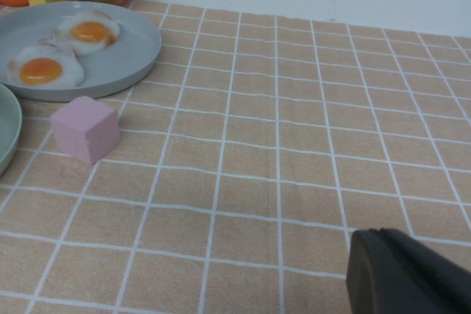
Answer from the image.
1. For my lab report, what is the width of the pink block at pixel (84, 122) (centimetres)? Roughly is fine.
5 centimetres
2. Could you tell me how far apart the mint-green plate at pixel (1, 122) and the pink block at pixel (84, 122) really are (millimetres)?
88 millimetres
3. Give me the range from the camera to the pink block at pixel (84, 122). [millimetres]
294 millimetres
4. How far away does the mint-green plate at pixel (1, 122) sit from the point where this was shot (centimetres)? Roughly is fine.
33 centimetres
